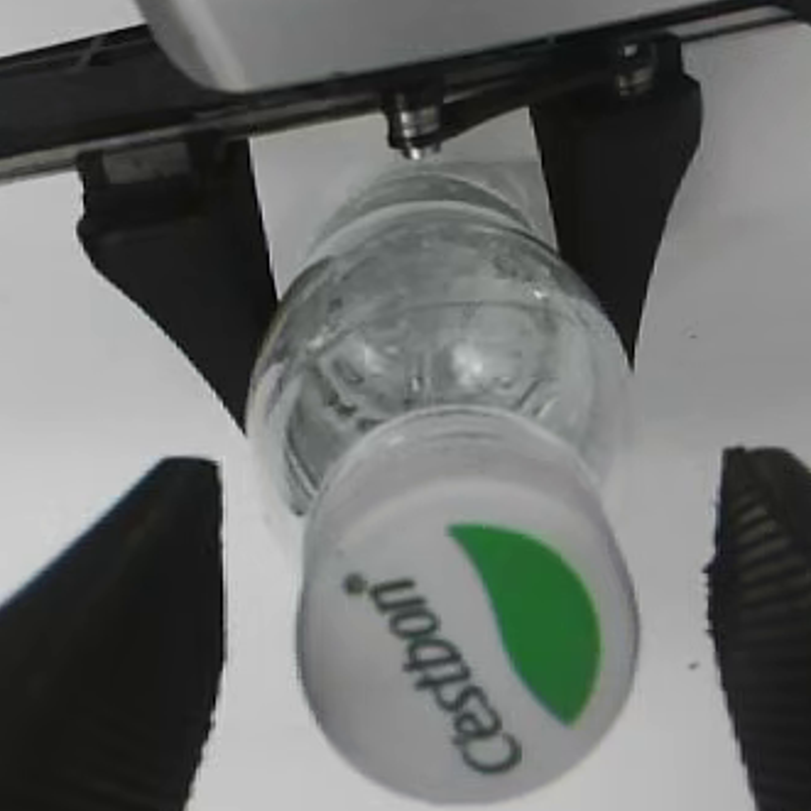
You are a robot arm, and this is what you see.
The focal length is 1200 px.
Please report the distance between the fingertips and the white cap located at (x=466, y=645). Use cm. Reply in plain English. The white cap located at (x=466, y=645) is 1.7 centimeters away.
